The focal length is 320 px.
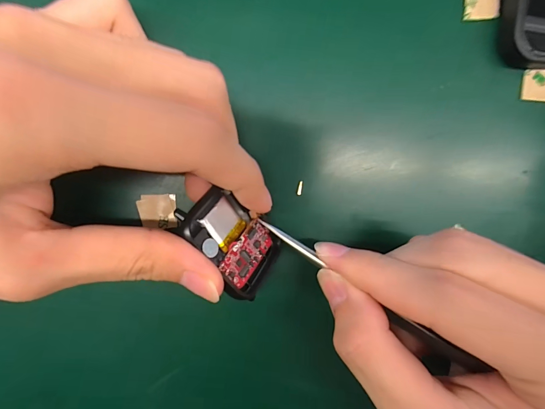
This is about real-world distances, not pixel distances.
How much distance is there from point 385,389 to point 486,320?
4.1cm

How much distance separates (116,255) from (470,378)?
0.130 metres

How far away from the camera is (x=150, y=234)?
10.9 centimetres

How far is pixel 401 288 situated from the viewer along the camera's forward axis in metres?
0.110

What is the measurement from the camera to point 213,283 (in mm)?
113

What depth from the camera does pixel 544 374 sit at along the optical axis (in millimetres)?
91

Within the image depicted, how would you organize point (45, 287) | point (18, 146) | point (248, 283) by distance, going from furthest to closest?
1. point (248, 283)
2. point (45, 287)
3. point (18, 146)

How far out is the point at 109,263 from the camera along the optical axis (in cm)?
10.2

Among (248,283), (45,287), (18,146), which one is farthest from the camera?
(248,283)

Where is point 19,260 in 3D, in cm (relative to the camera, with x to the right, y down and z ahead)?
(-7.4, 1.7, 9.1)

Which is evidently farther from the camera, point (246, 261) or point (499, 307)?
point (246, 261)

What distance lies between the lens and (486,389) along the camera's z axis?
0.108 metres

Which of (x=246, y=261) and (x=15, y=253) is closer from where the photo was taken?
(x=15, y=253)

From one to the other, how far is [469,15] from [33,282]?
0.655 ft

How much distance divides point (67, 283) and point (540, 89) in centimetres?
21.2

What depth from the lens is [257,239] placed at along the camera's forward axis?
141 millimetres

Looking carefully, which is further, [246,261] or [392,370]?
[246,261]

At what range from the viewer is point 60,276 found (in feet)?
0.315

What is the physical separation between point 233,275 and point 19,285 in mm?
70

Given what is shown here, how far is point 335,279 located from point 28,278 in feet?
0.345

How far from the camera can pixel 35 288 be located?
9.4 cm

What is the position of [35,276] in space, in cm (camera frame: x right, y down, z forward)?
(-7.1, 2.2, 9.2)

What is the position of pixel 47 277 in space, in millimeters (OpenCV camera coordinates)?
(-69, 23, 94)
